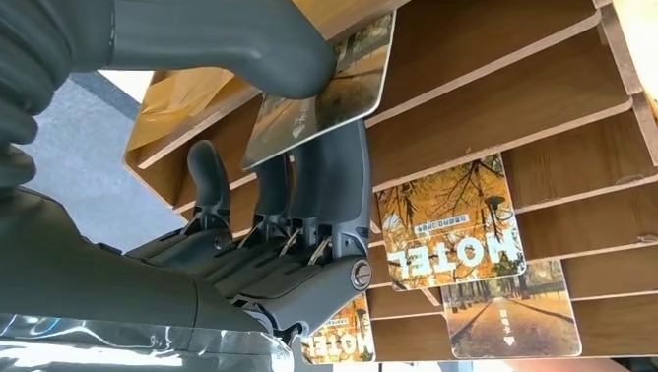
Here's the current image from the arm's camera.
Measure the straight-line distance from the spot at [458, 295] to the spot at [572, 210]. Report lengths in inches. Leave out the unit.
2.6
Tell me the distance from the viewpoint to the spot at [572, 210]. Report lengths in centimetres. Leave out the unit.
16.4
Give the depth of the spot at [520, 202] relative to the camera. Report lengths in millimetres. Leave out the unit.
152
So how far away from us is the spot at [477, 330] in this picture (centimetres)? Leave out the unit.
19.6
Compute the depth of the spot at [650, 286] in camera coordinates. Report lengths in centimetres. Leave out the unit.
16.0
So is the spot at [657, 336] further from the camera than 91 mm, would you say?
Yes.
